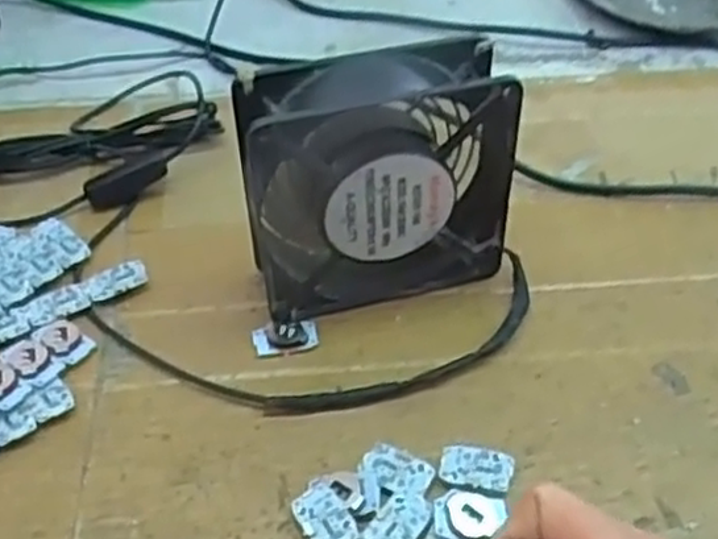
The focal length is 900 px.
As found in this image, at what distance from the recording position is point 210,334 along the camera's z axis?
1.426ft

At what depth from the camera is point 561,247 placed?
0.462 metres

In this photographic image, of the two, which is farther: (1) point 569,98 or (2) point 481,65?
(1) point 569,98

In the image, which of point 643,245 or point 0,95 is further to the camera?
point 0,95

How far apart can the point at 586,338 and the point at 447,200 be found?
95 millimetres

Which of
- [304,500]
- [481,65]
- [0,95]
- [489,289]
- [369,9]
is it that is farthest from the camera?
[369,9]

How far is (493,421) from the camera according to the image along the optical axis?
0.395m

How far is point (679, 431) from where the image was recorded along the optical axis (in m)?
0.389

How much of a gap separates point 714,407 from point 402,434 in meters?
0.140

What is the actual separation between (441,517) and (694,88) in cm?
35.7

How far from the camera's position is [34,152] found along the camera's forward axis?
1.689 feet

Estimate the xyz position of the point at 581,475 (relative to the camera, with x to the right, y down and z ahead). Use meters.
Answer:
(0.093, 0.086, 0.376)

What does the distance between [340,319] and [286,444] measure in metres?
0.074

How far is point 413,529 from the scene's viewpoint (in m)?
0.355

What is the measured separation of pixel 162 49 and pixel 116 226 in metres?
0.190

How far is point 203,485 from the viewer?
37.6cm

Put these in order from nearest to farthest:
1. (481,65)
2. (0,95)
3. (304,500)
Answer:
(304,500) < (481,65) < (0,95)

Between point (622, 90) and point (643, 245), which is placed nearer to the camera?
point (643, 245)

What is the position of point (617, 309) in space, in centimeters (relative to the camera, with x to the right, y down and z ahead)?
(12.7, 1.9, 44.1)

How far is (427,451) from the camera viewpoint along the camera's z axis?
0.385 metres

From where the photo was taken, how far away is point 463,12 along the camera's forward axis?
64.9cm

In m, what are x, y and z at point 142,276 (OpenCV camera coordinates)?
(-0.109, 0.003, 0.455)

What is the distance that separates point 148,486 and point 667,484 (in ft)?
0.705
